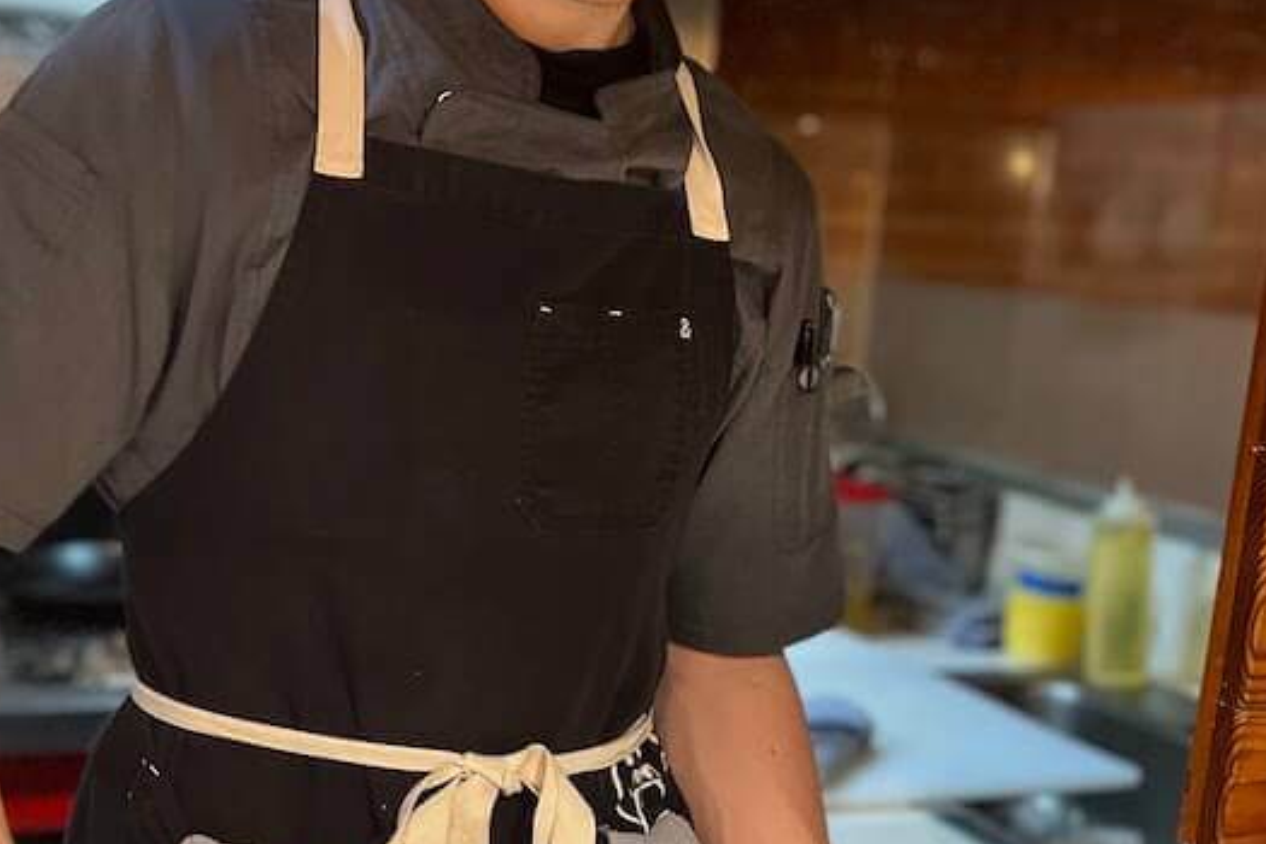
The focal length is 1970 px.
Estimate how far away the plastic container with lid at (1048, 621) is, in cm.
287.5
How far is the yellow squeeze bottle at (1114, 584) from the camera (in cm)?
276.6
